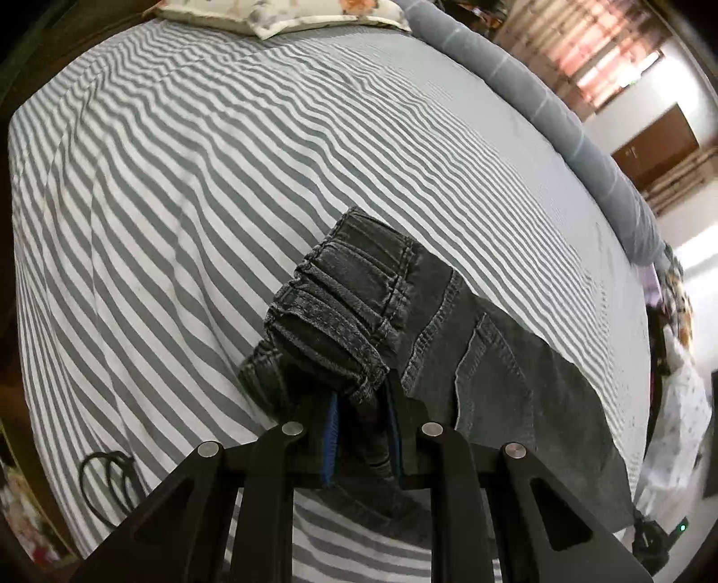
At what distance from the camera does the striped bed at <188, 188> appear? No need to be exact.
Around 17 cm.
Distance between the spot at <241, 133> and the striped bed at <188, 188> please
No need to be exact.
Around 8 cm.
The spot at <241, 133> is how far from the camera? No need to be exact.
Around 20 cm.
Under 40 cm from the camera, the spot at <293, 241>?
Yep.
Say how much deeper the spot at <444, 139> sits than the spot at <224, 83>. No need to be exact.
Around 11 cm.
